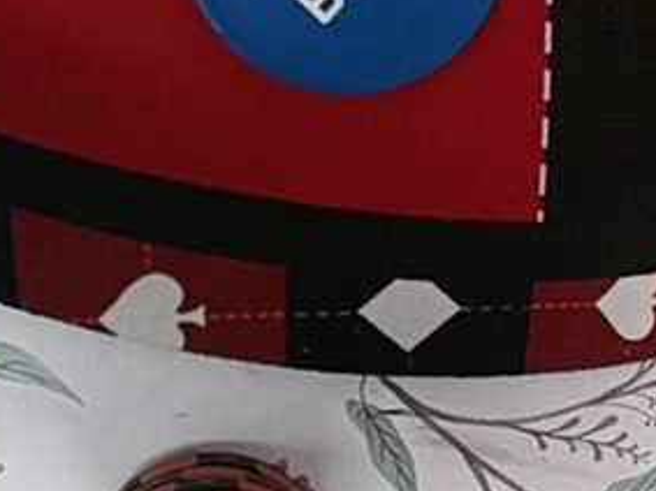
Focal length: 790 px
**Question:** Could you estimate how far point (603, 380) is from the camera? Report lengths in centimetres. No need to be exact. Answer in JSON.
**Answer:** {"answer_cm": 14}

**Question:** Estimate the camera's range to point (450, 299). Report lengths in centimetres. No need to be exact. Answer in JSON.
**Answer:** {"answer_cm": 13}

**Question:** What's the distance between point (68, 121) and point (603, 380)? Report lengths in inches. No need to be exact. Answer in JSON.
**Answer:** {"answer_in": 4}

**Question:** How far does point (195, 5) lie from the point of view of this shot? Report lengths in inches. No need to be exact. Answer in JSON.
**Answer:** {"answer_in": 4}

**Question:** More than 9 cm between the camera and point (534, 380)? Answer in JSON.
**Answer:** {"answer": true}

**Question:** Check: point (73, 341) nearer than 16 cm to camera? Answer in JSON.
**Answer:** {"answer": true}

